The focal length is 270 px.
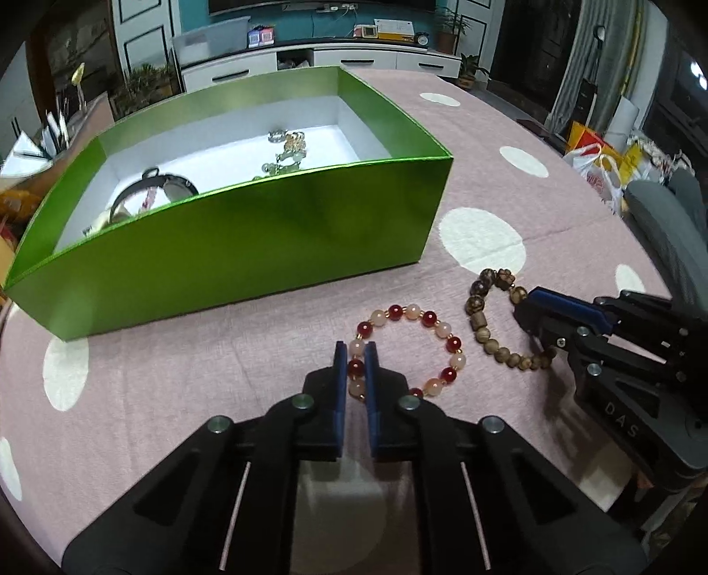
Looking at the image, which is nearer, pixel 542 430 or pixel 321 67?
pixel 542 430

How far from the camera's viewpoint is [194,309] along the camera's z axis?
13.4 centimetres

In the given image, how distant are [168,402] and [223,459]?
0.266 feet

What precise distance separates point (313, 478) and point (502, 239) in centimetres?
19.3

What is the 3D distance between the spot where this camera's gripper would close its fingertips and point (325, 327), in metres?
0.02

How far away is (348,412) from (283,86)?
0.27 metres

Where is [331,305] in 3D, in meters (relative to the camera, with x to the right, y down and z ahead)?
(-0.012, 0.013, 0.144)

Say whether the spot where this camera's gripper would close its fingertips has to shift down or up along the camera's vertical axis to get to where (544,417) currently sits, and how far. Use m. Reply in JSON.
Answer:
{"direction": "down", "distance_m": 0.041}

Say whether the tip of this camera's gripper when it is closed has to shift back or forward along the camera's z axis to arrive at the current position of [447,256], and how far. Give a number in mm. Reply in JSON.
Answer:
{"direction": "forward", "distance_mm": 36}

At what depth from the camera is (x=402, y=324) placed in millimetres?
139

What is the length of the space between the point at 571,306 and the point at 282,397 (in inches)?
6.14

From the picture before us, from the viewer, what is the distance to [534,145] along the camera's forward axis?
30.3 cm

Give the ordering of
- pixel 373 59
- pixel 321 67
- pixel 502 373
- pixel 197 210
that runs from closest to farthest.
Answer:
pixel 197 210
pixel 502 373
pixel 321 67
pixel 373 59

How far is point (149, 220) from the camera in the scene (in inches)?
3.10

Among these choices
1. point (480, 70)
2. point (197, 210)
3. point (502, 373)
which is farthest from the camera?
point (480, 70)

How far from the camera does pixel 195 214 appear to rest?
86 millimetres

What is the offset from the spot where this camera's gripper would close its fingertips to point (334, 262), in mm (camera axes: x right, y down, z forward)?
(-9, -44, 7)

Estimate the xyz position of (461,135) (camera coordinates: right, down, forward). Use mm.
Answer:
(131, -176, 279)

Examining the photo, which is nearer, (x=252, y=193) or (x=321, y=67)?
(x=252, y=193)

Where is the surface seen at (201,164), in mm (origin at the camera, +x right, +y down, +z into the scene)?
(-149, -113, 219)

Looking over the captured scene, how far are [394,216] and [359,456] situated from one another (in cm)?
10.9

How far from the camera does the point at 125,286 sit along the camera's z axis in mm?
99

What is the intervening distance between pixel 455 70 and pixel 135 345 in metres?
2.45

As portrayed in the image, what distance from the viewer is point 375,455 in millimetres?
65

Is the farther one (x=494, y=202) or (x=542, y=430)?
(x=494, y=202)

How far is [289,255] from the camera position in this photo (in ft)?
0.40

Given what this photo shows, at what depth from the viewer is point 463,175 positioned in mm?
224
